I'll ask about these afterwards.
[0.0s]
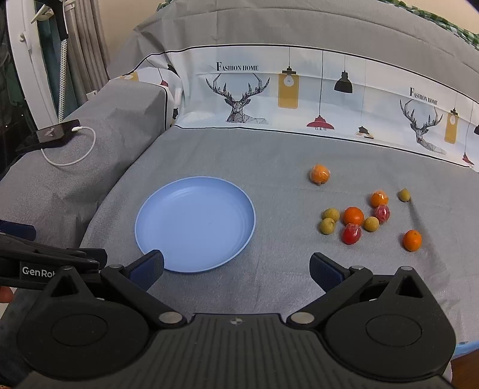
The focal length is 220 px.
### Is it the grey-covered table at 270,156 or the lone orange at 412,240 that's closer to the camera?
lone orange

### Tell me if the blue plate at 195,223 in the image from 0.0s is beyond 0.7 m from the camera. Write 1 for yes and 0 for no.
0

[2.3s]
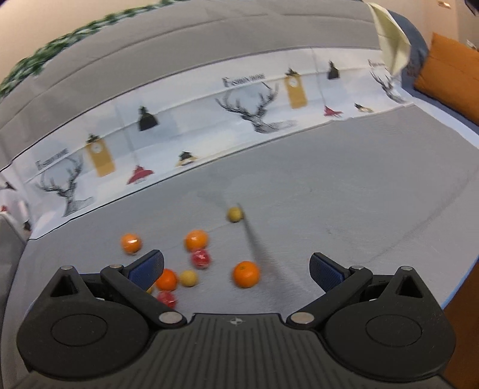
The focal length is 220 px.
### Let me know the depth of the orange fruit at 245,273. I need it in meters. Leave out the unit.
0.295

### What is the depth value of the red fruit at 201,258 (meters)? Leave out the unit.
0.330

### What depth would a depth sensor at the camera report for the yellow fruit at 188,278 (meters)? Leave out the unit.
0.313

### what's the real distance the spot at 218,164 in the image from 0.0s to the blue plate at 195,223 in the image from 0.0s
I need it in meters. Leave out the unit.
0.172

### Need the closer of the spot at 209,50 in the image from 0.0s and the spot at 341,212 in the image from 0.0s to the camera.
spot at 341,212 in the image from 0.0s

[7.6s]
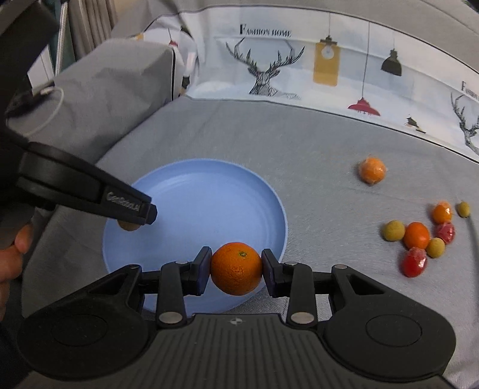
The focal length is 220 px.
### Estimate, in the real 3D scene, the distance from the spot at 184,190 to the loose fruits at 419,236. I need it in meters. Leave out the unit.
0.301

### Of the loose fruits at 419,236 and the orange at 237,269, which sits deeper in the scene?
loose fruits

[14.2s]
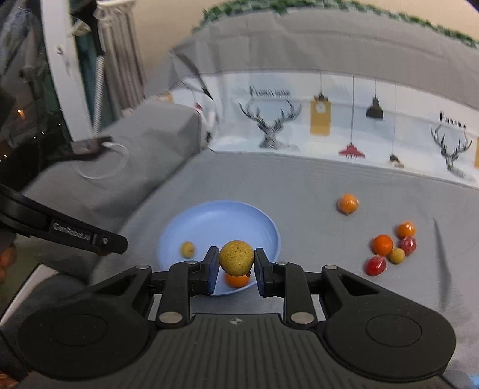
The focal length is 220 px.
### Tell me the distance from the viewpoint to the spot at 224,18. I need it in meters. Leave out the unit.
0.576

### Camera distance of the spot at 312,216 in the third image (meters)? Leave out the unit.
0.256

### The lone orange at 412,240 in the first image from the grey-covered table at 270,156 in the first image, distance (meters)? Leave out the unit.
0.353

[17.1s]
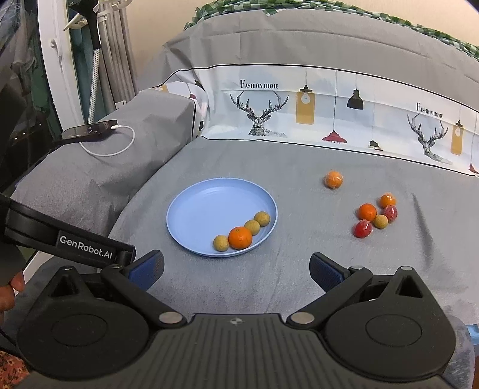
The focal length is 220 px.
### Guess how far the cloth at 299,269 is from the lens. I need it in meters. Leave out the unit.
0.320

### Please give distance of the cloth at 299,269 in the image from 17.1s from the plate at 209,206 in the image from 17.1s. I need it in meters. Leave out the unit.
0.208

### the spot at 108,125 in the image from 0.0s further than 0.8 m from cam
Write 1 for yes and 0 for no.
0

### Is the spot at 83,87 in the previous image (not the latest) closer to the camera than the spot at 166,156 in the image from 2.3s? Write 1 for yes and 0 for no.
0

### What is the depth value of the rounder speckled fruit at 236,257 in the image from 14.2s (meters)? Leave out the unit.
0.130

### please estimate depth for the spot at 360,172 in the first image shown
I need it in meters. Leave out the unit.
0.450

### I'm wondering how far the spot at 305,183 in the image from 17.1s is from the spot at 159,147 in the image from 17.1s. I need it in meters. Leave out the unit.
0.350

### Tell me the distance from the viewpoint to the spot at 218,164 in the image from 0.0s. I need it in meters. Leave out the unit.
0.490

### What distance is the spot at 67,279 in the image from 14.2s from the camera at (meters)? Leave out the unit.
0.282

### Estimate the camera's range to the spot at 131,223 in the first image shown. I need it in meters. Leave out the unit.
0.371

